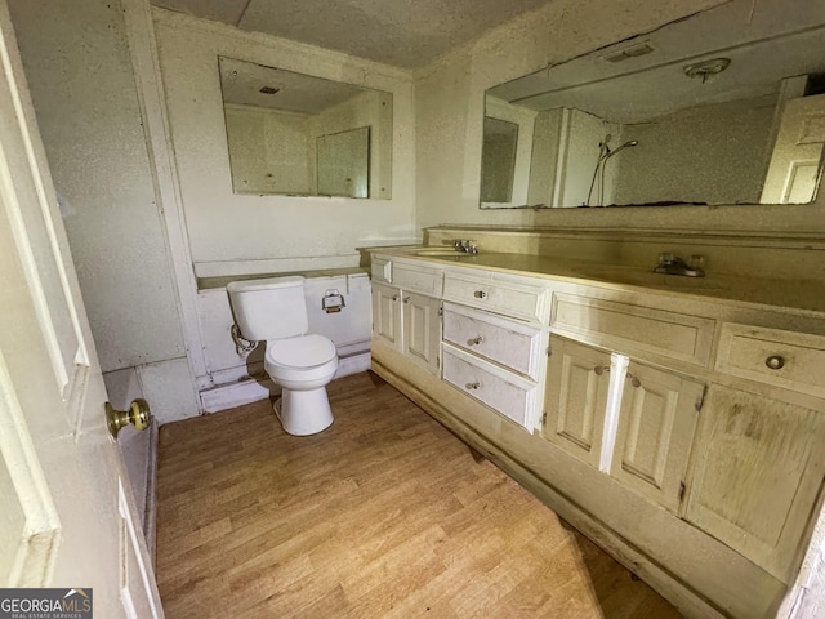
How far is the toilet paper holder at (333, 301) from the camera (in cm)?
233.6
